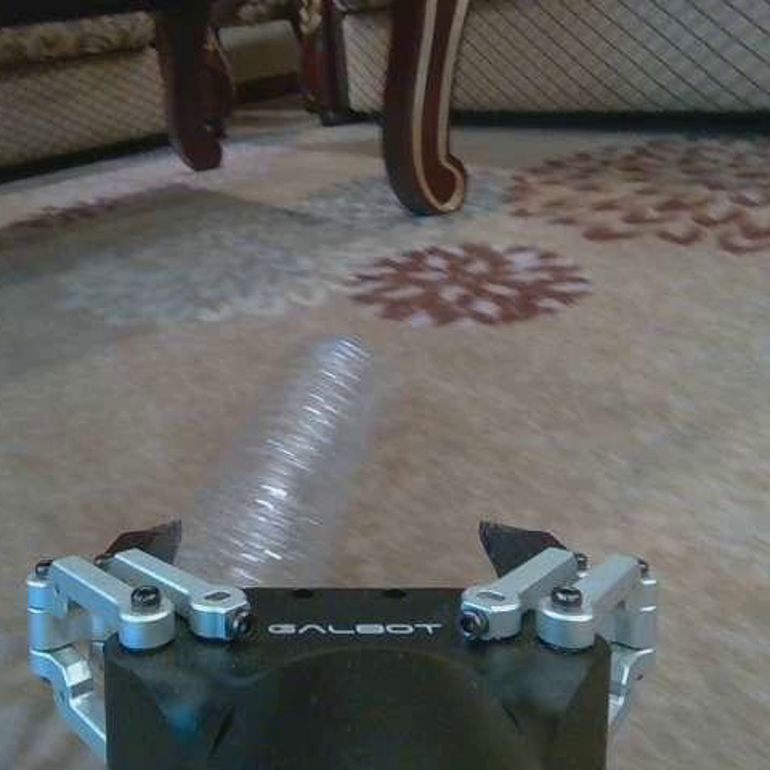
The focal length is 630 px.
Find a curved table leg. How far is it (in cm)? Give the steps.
Location: (183, 81)
Edges: (163, 86), (208, 83)
Size in pixels = √((208 − 163)² + (86 − 83)²) = 45 px
Real size ≈ 9.2 cm
Distance = focal length × real size ÷ size in pixels = 630 × 9.2 ÷ 45 = 128.8 cm
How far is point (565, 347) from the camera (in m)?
0.443
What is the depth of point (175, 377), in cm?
48.2
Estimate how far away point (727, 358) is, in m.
0.401
